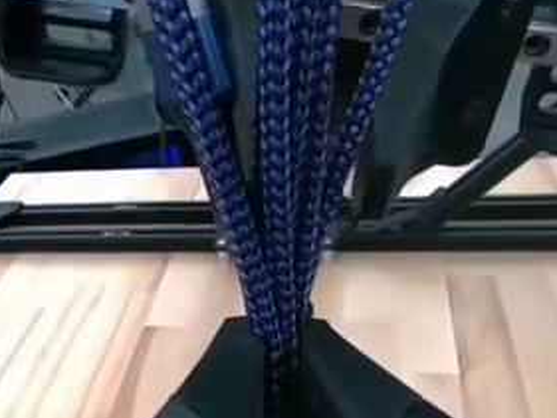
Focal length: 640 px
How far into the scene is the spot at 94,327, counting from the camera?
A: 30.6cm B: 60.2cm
B

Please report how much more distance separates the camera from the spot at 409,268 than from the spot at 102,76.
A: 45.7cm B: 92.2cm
A

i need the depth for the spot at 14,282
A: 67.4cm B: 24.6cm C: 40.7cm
A

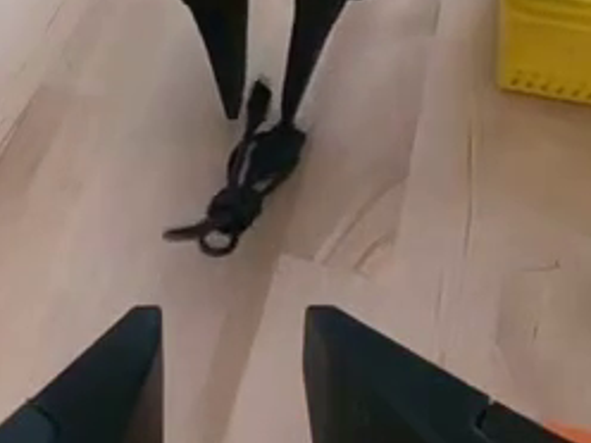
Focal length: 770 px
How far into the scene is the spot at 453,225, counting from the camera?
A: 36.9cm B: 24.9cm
A

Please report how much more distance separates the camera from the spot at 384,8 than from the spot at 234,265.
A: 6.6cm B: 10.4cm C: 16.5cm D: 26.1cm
B

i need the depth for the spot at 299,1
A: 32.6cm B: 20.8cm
A

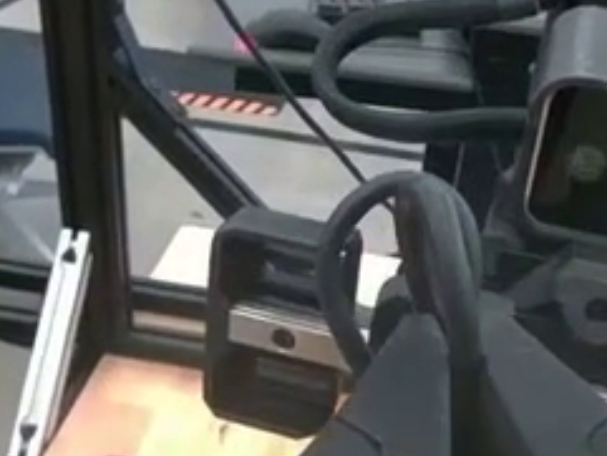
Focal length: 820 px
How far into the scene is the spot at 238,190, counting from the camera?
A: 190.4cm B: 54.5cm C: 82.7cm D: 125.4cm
B

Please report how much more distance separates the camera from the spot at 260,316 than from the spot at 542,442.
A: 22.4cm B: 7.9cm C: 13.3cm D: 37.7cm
C

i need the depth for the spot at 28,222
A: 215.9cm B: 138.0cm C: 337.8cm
A

